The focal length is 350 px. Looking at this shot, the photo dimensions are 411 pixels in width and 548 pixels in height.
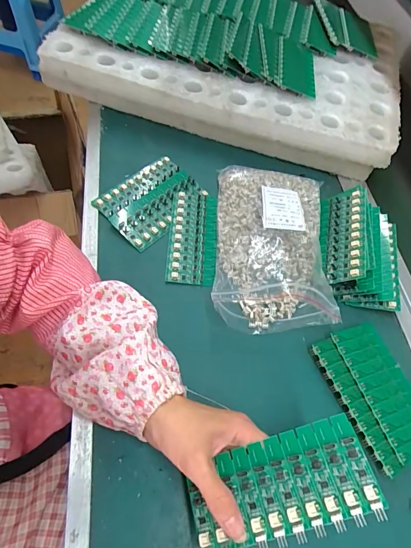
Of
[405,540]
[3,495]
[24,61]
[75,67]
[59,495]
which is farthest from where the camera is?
[24,61]

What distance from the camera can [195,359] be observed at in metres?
0.41

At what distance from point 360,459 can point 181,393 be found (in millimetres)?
148

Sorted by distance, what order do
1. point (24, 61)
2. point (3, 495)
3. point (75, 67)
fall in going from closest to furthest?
point (3, 495), point (75, 67), point (24, 61)

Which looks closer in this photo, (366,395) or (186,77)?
(366,395)

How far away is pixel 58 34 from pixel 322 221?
0.51 metres

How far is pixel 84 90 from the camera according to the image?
559 millimetres

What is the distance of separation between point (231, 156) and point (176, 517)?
1.609ft

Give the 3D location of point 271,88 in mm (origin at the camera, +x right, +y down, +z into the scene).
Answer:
(100, -284, 530)

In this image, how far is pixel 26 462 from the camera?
0.41 m

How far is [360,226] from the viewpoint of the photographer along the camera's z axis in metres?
0.43

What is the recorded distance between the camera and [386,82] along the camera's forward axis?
0.58 m

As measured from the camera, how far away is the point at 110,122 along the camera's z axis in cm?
57.7

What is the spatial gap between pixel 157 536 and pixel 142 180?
416 millimetres

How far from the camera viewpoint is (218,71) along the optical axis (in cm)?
55.0

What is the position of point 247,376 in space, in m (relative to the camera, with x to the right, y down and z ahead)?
(0.048, 0.116, 0.391)

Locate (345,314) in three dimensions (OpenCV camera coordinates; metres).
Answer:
(0.169, 0.049, 0.418)

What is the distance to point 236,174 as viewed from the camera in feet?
1.62

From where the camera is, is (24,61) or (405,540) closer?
(405,540)

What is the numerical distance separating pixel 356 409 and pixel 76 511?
0.28 m

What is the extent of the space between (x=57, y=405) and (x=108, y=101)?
0.48 meters

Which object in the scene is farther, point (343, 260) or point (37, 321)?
point (343, 260)

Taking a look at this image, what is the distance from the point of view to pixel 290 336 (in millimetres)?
394
